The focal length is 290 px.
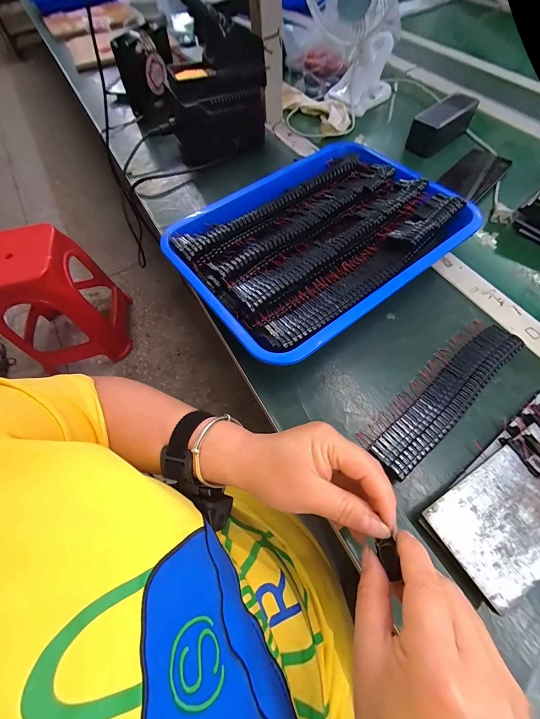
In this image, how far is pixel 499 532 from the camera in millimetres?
240

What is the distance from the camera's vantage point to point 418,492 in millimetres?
269

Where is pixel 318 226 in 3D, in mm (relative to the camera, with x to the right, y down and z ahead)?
(65, -177, 387)

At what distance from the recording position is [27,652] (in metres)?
0.13

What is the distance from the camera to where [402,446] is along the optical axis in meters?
0.28

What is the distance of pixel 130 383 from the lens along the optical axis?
1.050 ft

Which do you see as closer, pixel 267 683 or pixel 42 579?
pixel 42 579

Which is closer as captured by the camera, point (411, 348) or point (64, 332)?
point (411, 348)

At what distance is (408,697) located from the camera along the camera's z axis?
13.3 centimetres

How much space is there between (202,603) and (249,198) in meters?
0.47

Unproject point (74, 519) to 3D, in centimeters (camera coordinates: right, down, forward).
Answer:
(-11.3, 9.2, 16.8)

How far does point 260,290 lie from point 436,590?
11.09 inches

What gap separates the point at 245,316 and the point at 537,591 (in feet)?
1.15

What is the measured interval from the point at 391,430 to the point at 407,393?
0.05 m

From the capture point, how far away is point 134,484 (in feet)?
0.68

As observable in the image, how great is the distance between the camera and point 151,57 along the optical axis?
57.0 cm

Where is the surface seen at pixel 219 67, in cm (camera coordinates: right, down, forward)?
(-7.9, -45.9, 45.8)

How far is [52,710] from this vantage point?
127 millimetres

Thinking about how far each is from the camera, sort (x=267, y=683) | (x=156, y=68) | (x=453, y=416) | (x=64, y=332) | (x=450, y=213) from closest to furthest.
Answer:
(x=267, y=683) < (x=453, y=416) < (x=450, y=213) < (x=156, y=68) < (x=64, y=332)

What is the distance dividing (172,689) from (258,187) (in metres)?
0.51

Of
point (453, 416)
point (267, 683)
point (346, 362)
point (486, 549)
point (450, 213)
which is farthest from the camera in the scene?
point (450, 213)

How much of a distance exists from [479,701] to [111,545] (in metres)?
0.19
